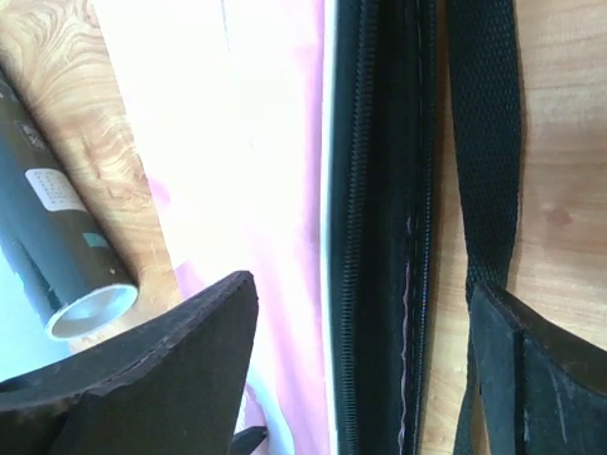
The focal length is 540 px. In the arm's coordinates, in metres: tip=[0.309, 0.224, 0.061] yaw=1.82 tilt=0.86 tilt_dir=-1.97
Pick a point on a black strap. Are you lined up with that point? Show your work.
Black strap: at (480, 1)
Spot straight below the gripper: (460, 233)
Error right in the image ≈ 0.005 m
Error up in the image ≈ 0.072 m
Image right, in the arm's axes = (cos(yaw), sin(yaw)) = (cos(1.82), sin(1.82)) = (-0.247, 0.969)
Image up, in the arm's axes = (-sin(yaw), cos(yaw)) = (-0.969, -0.247)
Move = error right × image right + error up × image up = 0.005 × (-0.247, 0.969) + 0.072 × (-0.969, -0.247) = (-0.071, -0.013) m
Target = tip + move = (0.309, 0.224) + (-0.071, -0.013) = (0.238, 0.211) m
Distance to move = √((-0.071)² + (-0.013)²) = 0.072 m
Lined up (within 0.02 m)? 0.072 ≥ 0.02, so no
